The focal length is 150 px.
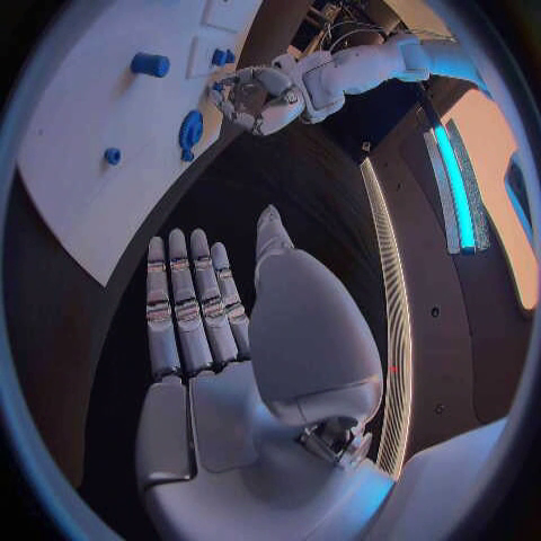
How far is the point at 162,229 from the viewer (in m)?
0.296

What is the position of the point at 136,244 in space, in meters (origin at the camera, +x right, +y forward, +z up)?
(-0.243, 0.219, 0.038)

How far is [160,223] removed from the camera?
0.288 meters

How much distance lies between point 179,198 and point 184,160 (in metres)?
0.122

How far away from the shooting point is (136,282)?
0.777 ft

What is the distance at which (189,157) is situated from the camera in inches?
9.23

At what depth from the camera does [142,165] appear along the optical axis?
14.5cm

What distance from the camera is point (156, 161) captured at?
0.558 ft

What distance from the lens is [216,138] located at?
343 mm

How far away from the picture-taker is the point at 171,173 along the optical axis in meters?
0.228

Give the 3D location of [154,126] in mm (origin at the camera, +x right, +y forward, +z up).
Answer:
(-147, 131, 149)

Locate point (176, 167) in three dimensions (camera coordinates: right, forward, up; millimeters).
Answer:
(-173, 233, 156)

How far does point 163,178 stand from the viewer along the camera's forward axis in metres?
0.212
